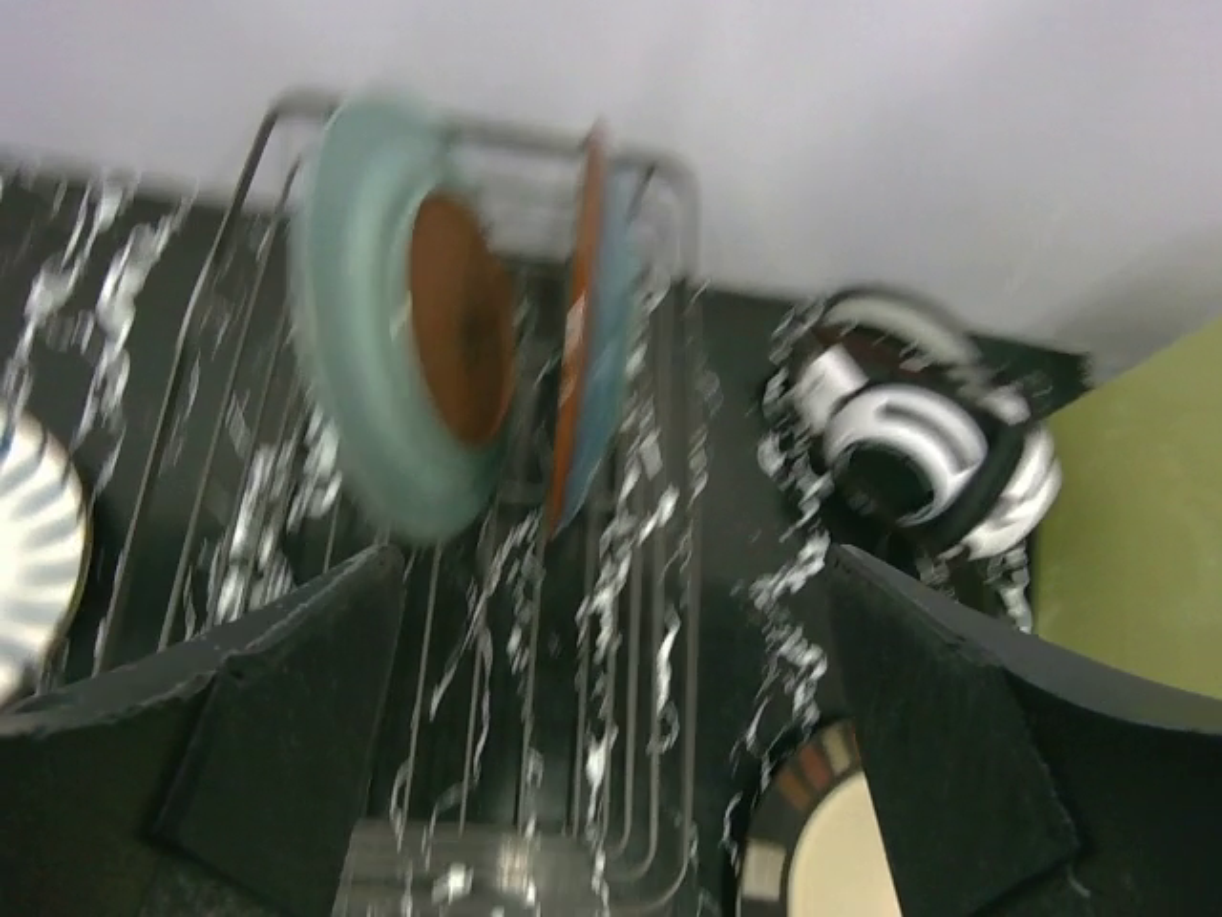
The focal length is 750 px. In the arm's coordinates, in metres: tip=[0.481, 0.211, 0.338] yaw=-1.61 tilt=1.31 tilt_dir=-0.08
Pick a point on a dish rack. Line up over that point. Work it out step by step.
Dish rack: pixel (531, 788)
Spot straight below the gripper: (531, 726)
Offset right in the picture ≈ 0.001 m
Offset up in the picture ≈ -0.033 m
Picture right, in the arm's axes = (cos(yaw), sin(yaw)) = (cos(-1.61), sin(-1.61)) = (-0.039, -0.999)
Picture up, in the arm's axes = (-sin(yaw), cos(yaw)) = (0.999, -0.039)
Move = offset right × picture right + offset up × picture up = 0.001 × (-0.039, -0.999) + (-0.033) × (0.999, -0.039) = (-0.033, 0.000) m
Goal = tip + move = (0.481, 0.211) + (-0.033, 0.000) = (0.448, 0.211) m
Distance to move = √((-0.033)² + 0.000²) = 0.033 m
Already lined up (within 0.02 m)? 0.033 ≥ 0.02, so no
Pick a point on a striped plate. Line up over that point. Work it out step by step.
Striped plate: pixel (44, 524)
Spot straight below the gripper: (531, 726)
Offset right in the picture ≈ -0.278 m
Offset up in the picture ≈ 0.100 m
Picture right, in the arm's axes = (cos(yaw), sin(yaw)) = (cos(-1.61), sin(-1.61)) = (-0.039, -0.999)
Picture up, in the arm's axes = (-sin(yaw), cos(yaw)) = (0.999, -0.039)
Move = offset right × picture right + offset up × picture up = -0.278 × (-0.039, -0.999) + 0.100 × (0.999, -0.039) = (0.111, 0.274) m
Goal = tip + move = (0.481, 0.211) + (0.111, 0.274) = (0.592, 0.485) m
Distance to move = √(0.111² + 0.274²) = 0.296 m
Already lined up (within 0.02 m)? 0.296 ≥ 0.02, so no
